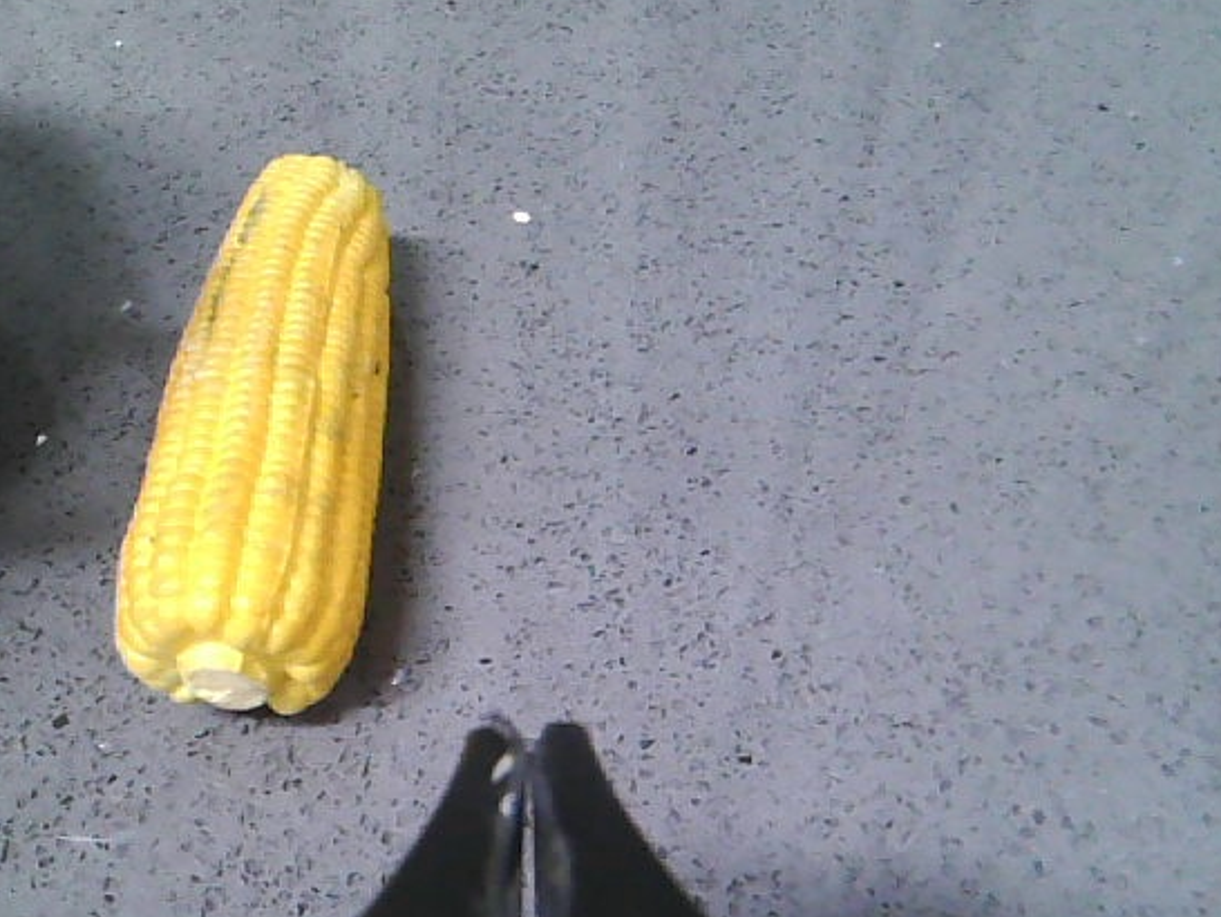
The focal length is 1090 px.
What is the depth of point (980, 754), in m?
0.230
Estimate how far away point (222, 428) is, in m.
0.228
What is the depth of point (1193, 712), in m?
0.234
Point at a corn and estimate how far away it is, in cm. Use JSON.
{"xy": [244, 553], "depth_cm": 21.2}
